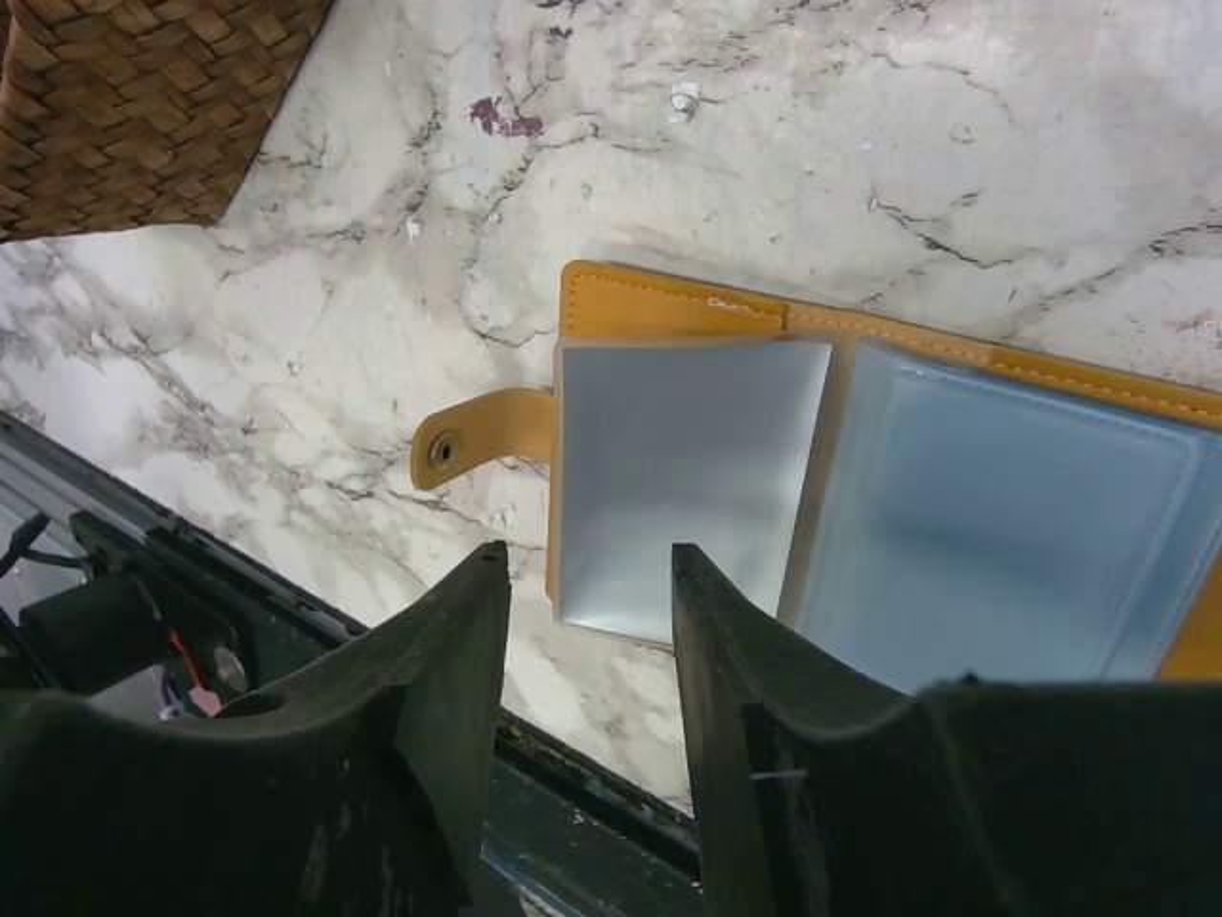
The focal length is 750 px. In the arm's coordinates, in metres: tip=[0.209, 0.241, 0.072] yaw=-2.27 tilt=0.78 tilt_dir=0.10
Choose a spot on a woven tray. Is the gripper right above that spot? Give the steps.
Woven tray: at (138, 106)
Going straight down, the gripper lands at: (690, 496)
Gap right in the image ≈ -0.157 m
Gap up in the image ≈ 0.095 m
Image right, in the arm's axes = (cos(yaw), sin(yaw)) = (cos(-2.27), sin(-2.27)) = (-0.644, -0.765)
Image up, in the arm's axes = (-sin(yaw), cos(yaw)) = (0.765, -0.644)
Move = gap right × image right + gap up × image up = -0.157 × (-0.644, -0.765) + 0.095 × (0.765, -0.644) = (0.174, 0.059) m
New position = tip + move = (0.209, 0.241) + (0.174, 0.059) = (0.383, 0.300) m
Distance to move = √(0.174² + 0.059²) = 0.184 m
Lined up (within 0.02 m)? 0.184 ≥ 0.02, so no
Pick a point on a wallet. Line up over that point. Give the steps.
Wallet: at (944, 505)
Going straight down, the gripper lands at: (690, 496)
Gap right in the image ≈ 0.055 m
Gap up in the image ≈ 0.007 m
Image right, in the arm's axes = (cos(yaw), sin(yaw)) = (cos(-2.27), sin(-2.27)) = (-0.644, -0.765)
Image up, in the arm's axes = (-sin(yaw), cos(yaw)) = (0.765, -0.644)
Move = gap right × image right + gap up × image up = 0.055 × (-0.644, -0.765) + 0.007 × (0.765, -0.644) = (-0.030, -0.047) m
New position = tip + move = (0.209, 0.241) + (-0.030, -0.047) = (0.179, 0.194) m
Distance to move = √((-0.030)² + (-0.047)²) = 0.056 m
Lined up before moving (within 0.02 m)? 0.056 ≥ 0.02, so no
